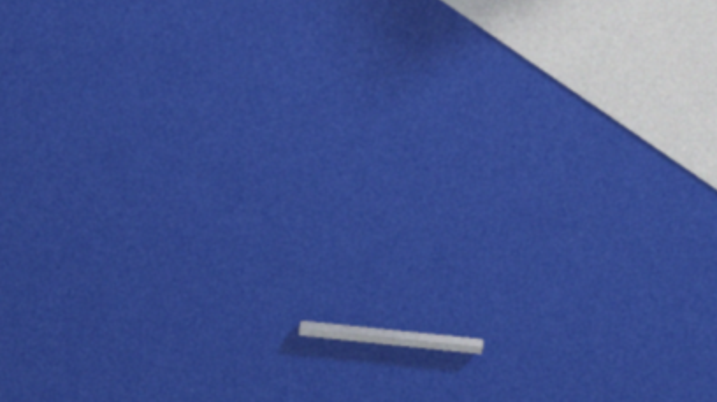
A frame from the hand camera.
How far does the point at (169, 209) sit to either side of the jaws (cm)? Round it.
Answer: About 6 centimetres left, I think.
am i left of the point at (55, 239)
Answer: no
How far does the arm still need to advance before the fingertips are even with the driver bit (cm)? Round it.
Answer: Still 4 centimetres.
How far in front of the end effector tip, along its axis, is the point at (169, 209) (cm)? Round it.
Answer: 4 centimetres forward.
